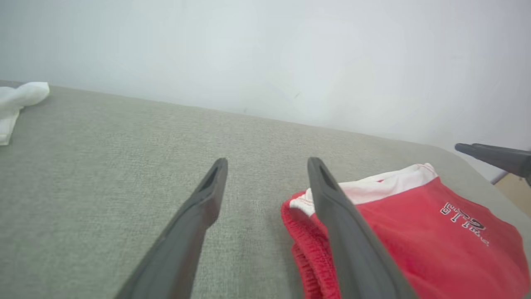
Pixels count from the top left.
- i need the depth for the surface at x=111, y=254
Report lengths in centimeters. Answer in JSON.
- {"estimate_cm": 12.9}
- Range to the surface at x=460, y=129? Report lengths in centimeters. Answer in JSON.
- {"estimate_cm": 65.8}
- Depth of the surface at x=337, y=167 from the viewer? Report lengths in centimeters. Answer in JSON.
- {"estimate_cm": 29.8}
